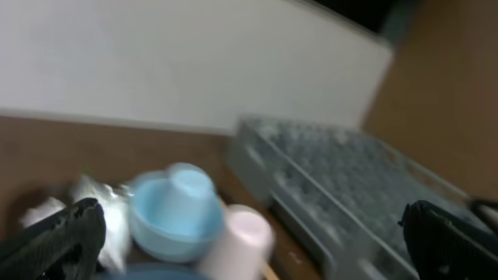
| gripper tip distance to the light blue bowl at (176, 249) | 30.5 cm |
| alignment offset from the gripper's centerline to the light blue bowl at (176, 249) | left 8.7 cm, then down 23.2 cm |
